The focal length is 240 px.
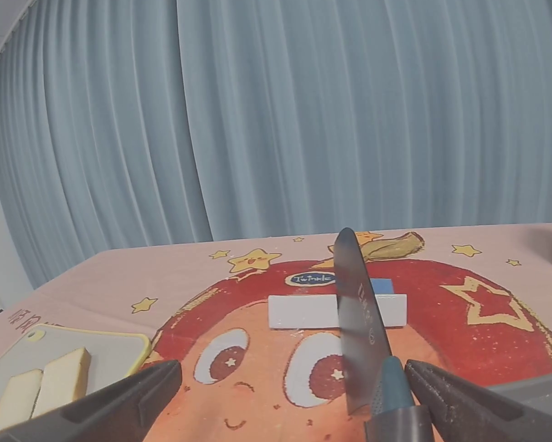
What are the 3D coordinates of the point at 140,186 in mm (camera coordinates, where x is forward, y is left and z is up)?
(1134, 694, 186)

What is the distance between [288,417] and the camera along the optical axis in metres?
0.112

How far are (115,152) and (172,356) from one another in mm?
1355

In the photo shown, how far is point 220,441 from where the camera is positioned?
10.1cm

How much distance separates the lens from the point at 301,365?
151 millimetres

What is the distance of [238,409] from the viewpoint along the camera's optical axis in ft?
0.401

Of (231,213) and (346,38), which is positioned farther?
(231,213)

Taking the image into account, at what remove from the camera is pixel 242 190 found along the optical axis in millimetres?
978

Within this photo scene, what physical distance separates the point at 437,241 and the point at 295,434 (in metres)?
0.319

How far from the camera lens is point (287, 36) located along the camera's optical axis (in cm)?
74.7

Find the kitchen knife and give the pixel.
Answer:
(368, 329)

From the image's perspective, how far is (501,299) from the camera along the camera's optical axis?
0.515 ft

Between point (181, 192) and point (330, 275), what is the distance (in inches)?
36.79

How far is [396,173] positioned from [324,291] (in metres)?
0.708

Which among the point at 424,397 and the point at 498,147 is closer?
the point at 424,397

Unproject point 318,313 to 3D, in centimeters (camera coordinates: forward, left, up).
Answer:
(18.4, -3.5, -7.6)

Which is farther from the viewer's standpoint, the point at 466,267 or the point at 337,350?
the point at 466,267

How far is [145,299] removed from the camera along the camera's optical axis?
28.7 centimetres
